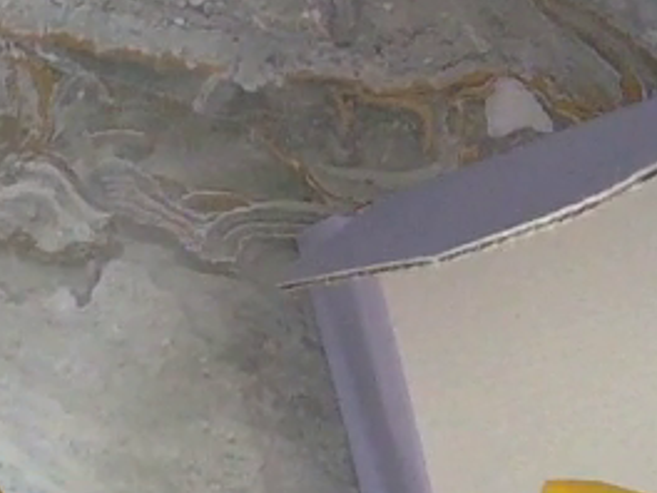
please estimate depth for the spot at (130,352)
Report lengths in m. Digits only.
0.239
What depth does the camera see the spot at (245,43) at? Report lengths in m. Digits only.
0.260
For this image, determine the depth of the spot at (309,192). Report lengths in m. Digits only.
0.261
Distance, the spot at (245,43) to the spot at (491,285)? Report lengths in m. Digits only.
0.095
